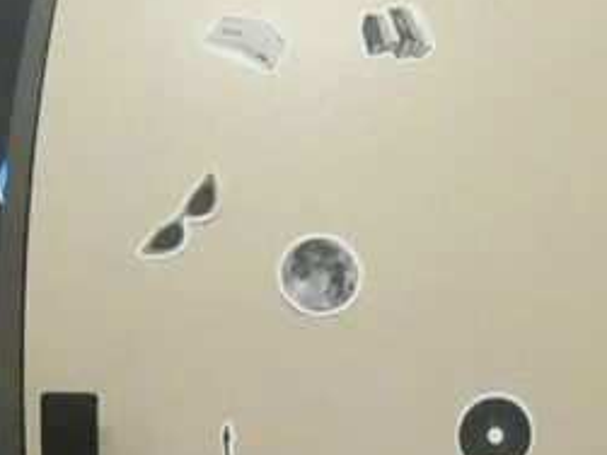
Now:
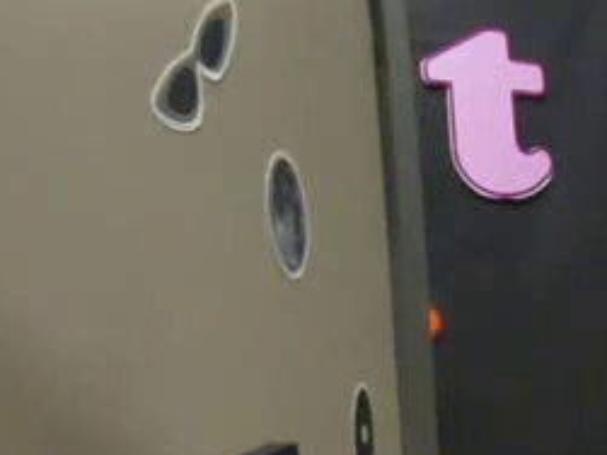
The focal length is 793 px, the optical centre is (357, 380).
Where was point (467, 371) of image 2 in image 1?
out of view
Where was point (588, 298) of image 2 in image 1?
out of view
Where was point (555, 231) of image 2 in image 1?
out of view
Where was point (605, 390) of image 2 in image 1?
out of view
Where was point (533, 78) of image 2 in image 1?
out of view
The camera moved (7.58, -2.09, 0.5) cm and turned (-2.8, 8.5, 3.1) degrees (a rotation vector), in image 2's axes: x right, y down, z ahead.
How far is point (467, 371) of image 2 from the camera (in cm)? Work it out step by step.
In image 1: out of view, so can't triangulate
Depth ≈ 104.1 cm
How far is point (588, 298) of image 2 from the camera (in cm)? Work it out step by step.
In image 1: out of view, so can't triangulate
Depth ≈ 108.2 cm
